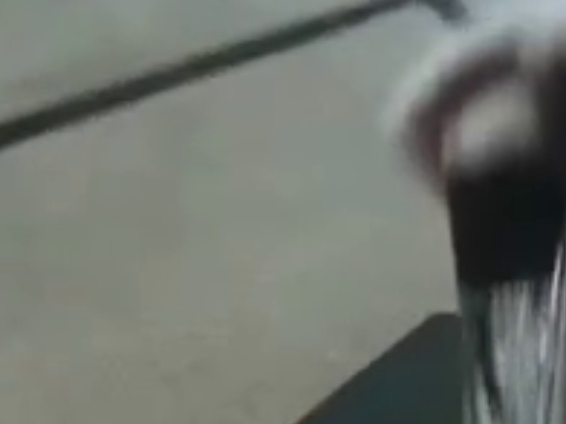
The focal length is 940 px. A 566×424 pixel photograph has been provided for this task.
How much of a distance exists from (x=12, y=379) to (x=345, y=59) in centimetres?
84.8

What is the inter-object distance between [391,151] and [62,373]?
630mm

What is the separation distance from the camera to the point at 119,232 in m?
1.530

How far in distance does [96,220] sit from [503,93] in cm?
145.7

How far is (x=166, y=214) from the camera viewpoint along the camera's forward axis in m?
1.549

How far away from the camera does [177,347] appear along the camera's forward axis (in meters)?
1.351

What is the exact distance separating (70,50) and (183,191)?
48.4 centimetres

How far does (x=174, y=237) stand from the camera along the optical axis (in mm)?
1508

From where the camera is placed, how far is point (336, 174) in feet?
5.206

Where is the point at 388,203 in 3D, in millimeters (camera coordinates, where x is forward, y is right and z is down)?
(1522, 172, -14)

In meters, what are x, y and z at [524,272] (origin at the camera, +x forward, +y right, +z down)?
(0.125, 0.033, 0.008)

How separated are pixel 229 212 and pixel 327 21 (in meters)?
0.578

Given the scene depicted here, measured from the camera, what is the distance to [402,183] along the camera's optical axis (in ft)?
5.098

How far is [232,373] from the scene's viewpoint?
1.307 meters

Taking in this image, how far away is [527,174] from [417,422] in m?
0.055

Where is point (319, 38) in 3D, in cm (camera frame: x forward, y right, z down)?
(188.8, 7.6, -34.3)

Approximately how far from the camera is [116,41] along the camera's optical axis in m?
1.926

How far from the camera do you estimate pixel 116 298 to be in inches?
56.29
